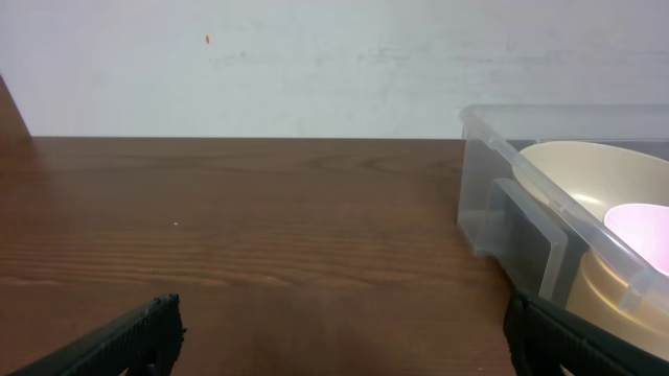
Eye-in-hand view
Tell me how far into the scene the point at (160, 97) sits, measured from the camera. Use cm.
approx. 58.1 cm
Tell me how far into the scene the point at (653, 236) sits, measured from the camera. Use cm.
approx. 19.1 cm
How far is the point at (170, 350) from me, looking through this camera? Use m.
approx. 0.090 m
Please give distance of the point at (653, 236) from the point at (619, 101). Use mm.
approx. 527 mm
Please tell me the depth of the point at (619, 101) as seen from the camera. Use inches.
approx. 22.8 in
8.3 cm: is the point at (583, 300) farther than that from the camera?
yes
